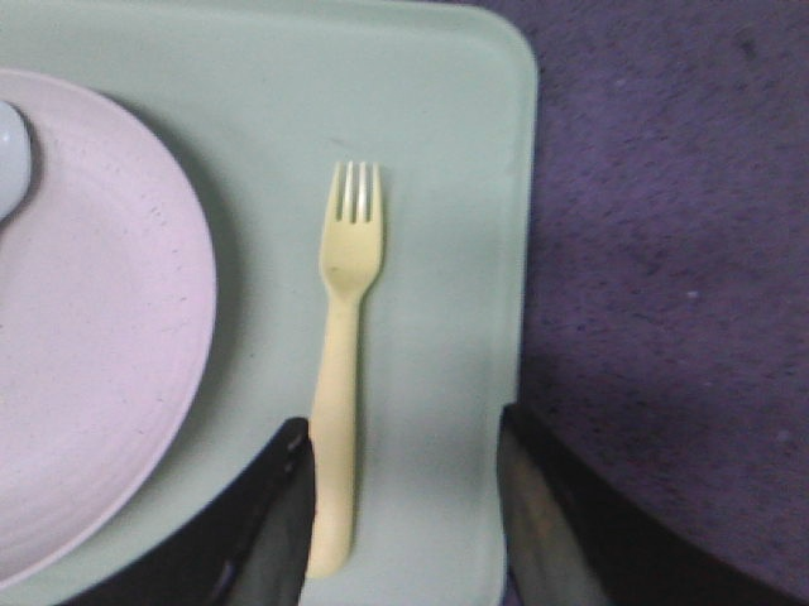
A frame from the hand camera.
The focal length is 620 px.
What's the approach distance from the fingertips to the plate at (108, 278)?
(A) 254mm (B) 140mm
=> (B)
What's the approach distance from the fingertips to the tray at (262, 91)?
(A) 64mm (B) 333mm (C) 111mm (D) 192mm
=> (D)
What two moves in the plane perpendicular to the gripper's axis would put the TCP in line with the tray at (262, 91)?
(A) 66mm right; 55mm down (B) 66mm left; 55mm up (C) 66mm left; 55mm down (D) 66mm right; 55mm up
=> (B)
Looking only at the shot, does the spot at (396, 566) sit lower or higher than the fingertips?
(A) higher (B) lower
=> (B)
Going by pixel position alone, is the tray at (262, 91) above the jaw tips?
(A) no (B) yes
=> (B)
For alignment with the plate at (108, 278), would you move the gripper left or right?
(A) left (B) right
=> (A)
